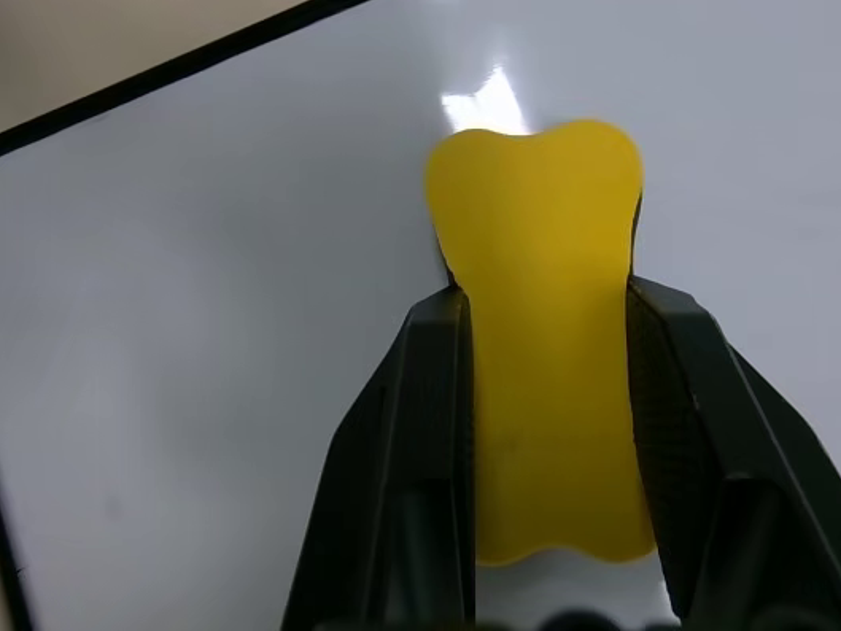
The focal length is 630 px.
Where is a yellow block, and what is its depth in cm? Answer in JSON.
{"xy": [533, 210], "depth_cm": 9.8}
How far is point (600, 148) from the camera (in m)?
0.10
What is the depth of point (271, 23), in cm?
12.7
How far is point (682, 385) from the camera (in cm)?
7.0
